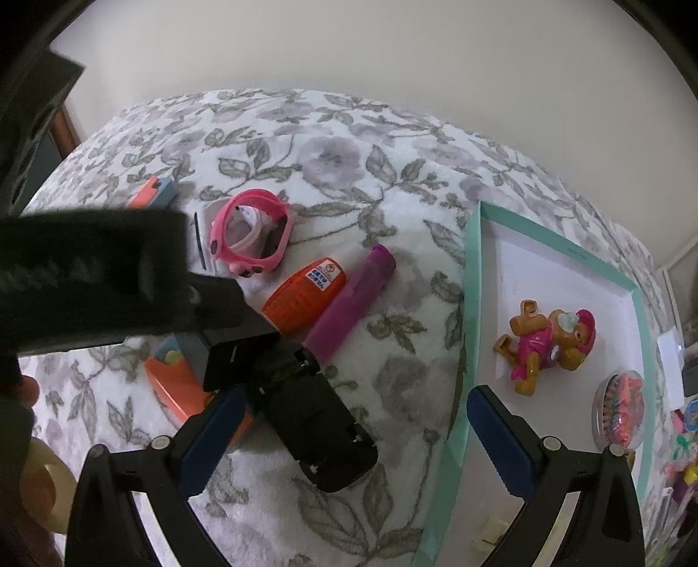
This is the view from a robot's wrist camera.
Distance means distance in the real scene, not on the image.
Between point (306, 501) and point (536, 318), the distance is 16.9 centimeters.
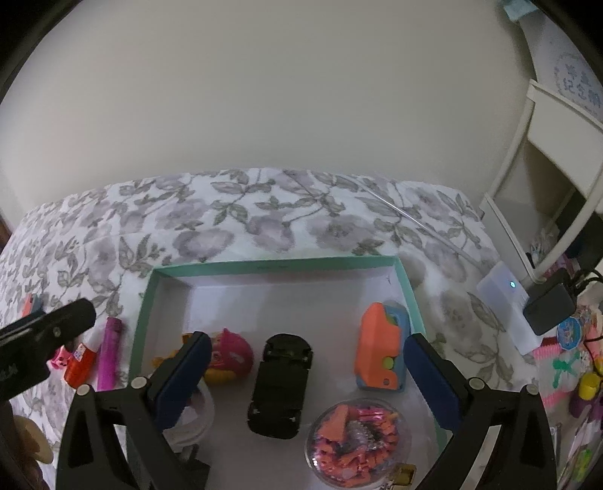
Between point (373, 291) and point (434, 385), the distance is 14.3 centimeters.
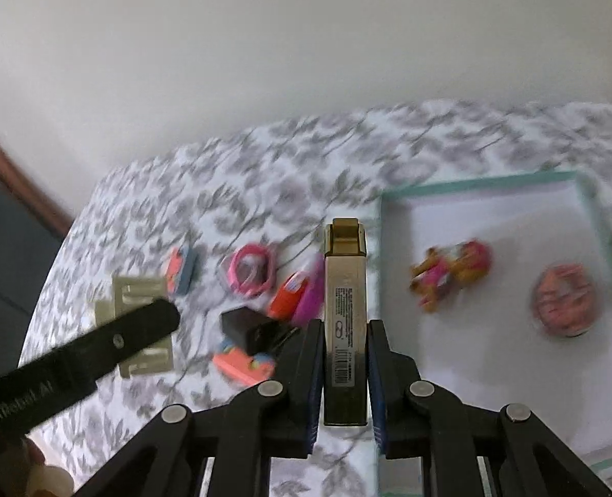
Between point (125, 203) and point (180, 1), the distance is 43.2 centimeters.
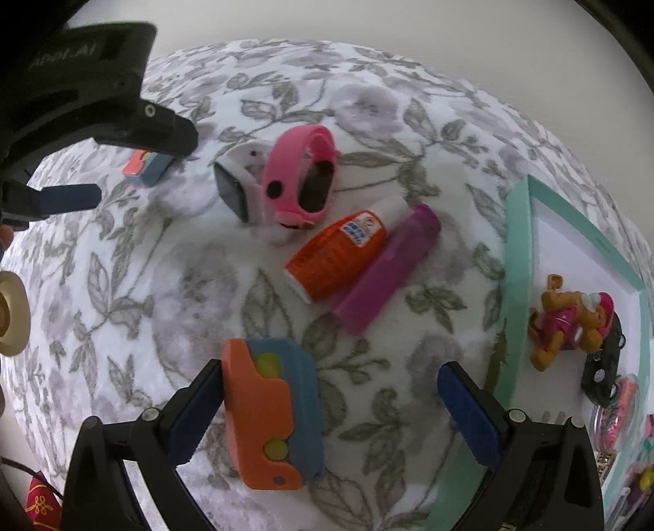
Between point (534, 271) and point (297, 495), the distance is 19.7 centimeters.
